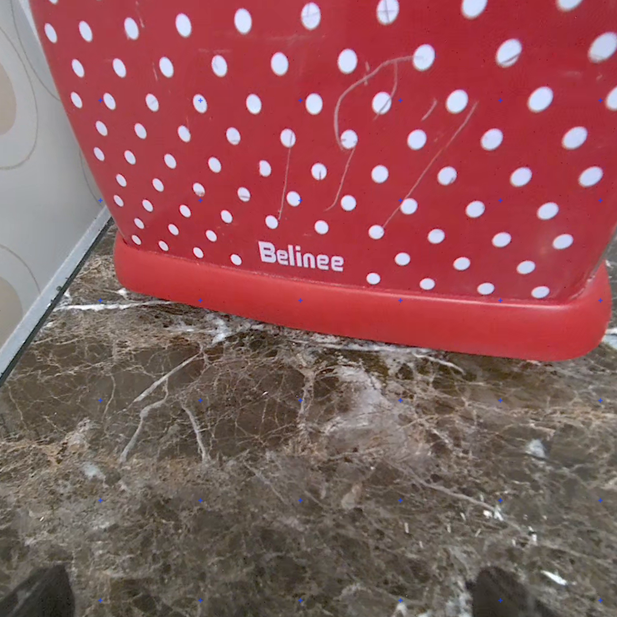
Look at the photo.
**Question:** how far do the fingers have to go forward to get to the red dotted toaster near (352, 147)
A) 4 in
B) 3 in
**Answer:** A

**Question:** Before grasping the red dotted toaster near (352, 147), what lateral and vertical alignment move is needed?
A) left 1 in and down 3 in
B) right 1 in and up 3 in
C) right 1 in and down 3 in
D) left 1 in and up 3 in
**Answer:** B

